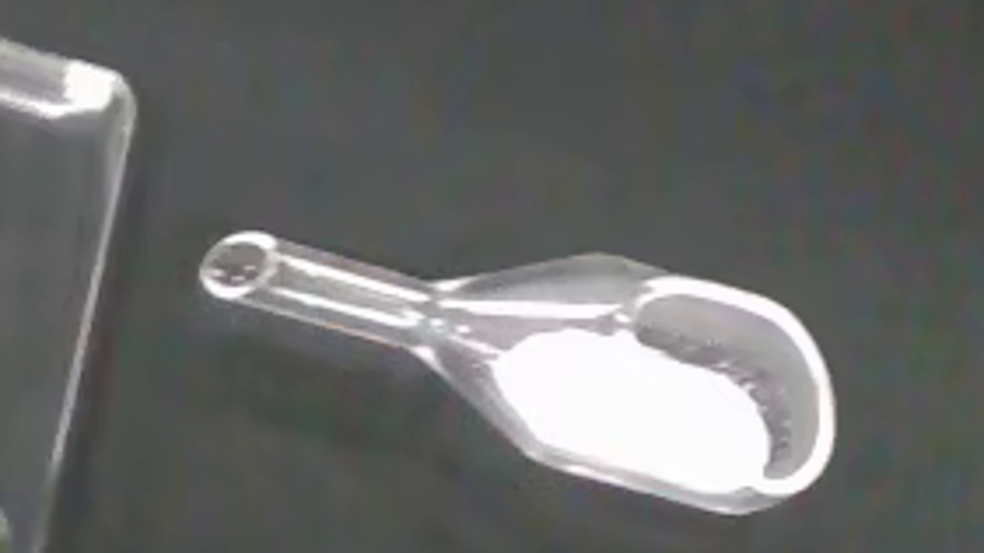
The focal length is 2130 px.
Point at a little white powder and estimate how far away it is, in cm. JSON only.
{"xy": [614, 400], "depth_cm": 34.9}
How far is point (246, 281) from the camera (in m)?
0.343
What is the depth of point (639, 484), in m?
0.352
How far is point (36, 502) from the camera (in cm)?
32.5
